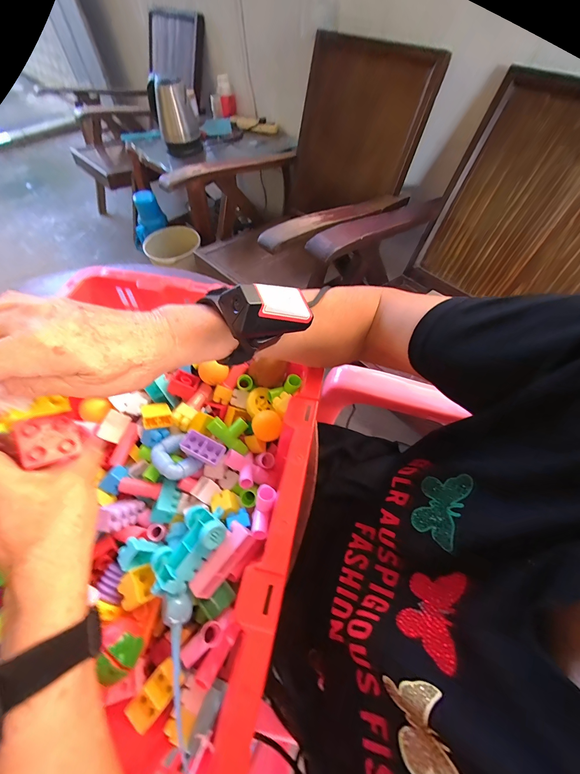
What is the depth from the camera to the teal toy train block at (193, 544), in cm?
29.5
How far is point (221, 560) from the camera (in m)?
0.292
